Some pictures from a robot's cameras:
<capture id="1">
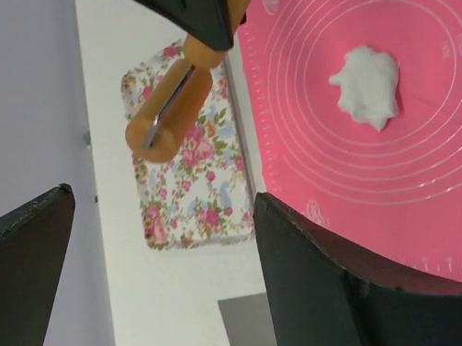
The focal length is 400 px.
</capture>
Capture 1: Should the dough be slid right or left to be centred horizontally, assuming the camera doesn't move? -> left
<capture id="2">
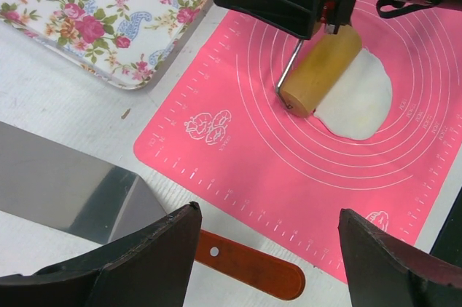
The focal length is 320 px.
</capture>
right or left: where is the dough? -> right
